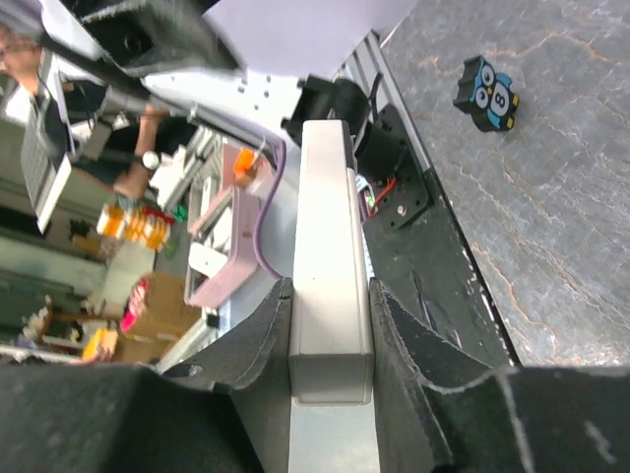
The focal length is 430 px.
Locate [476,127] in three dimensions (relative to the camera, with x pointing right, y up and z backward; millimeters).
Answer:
(173, 116, -444)

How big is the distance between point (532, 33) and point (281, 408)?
474 mm

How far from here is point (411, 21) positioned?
0.622 m

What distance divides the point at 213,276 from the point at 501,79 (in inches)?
21.47

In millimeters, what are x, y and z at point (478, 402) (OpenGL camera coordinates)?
(15, -16, -39)

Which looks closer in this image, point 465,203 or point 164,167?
point 465,203

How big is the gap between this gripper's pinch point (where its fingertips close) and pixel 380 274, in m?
0.342

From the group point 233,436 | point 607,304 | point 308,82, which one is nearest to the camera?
point 233,436

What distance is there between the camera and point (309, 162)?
0.630ft

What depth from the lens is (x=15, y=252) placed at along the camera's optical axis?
197.13 inches

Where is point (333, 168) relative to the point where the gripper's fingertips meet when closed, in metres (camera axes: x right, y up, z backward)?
(0.002, 0.047, -0.039)

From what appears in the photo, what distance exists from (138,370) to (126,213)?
445.5 cm

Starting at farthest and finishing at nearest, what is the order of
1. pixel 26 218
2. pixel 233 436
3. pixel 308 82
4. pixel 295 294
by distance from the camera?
pixel 26 218 → pixel 308 82 → pixel 295 294 → pixel 233 436

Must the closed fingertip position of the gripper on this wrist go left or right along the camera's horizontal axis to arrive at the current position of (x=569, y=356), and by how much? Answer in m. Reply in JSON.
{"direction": "right", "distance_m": 0.177}

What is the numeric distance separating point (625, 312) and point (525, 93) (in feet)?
0.763

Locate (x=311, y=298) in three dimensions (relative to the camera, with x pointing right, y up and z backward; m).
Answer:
(-0.001, -0.019, -0.131)

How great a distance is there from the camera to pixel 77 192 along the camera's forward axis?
4.990 m

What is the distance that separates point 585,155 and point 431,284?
17.6 centimetres

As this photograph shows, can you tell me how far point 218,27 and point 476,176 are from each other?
500 millimetres

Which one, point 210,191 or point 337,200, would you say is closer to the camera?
point 337,200

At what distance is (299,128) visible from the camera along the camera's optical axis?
17.66 inches

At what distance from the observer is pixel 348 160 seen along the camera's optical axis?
193 mm

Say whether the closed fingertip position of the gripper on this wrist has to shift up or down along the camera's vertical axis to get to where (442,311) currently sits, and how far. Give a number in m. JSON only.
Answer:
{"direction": "down", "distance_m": 0.054}

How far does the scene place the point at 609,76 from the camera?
1.112ft

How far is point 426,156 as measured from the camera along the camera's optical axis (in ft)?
1.624

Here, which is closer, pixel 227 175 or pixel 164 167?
pixel 227 175

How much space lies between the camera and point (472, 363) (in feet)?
0.247
